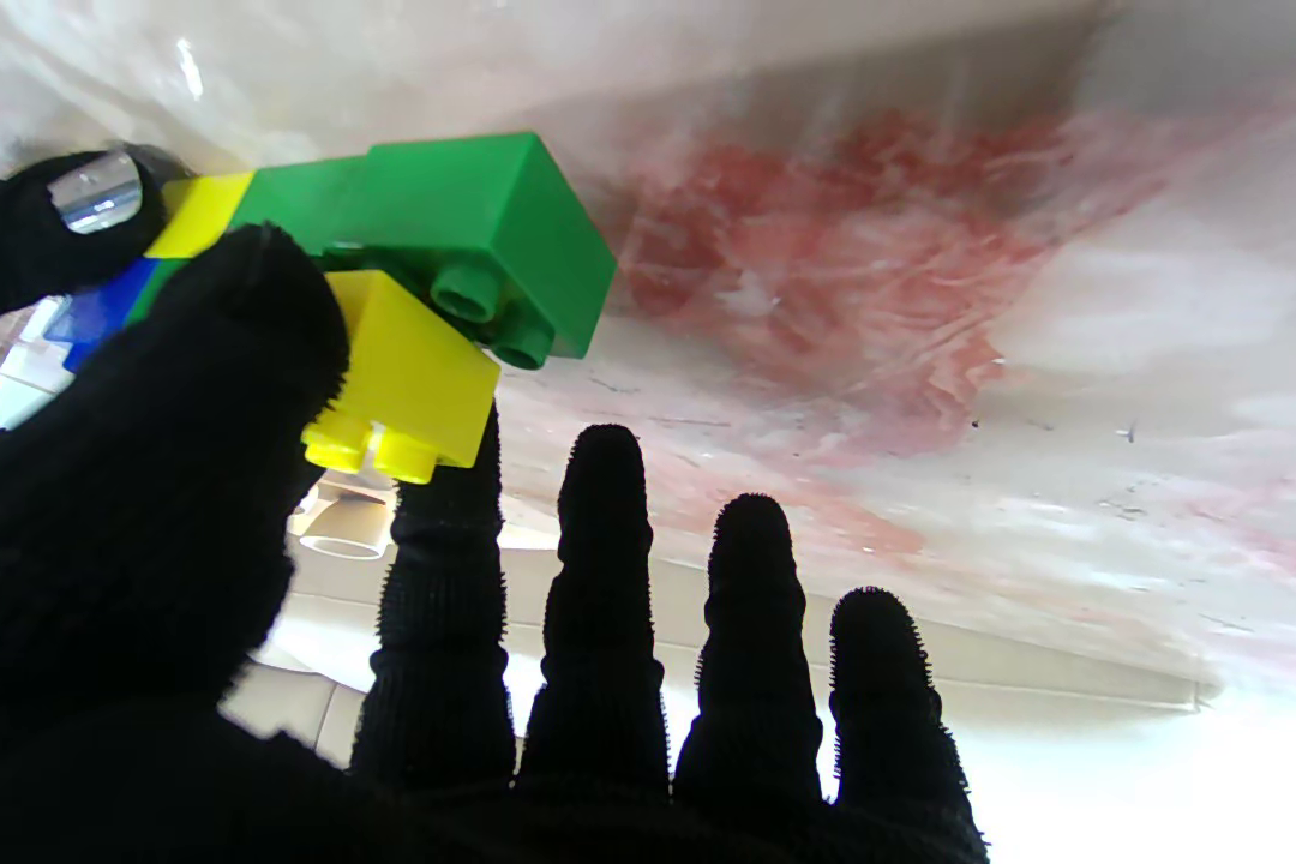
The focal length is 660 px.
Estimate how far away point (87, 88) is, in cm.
11.4
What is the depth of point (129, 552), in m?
0.054
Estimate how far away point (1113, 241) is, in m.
0.088
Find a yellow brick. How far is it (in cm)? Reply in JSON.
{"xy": [418, 391], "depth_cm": 10.4}
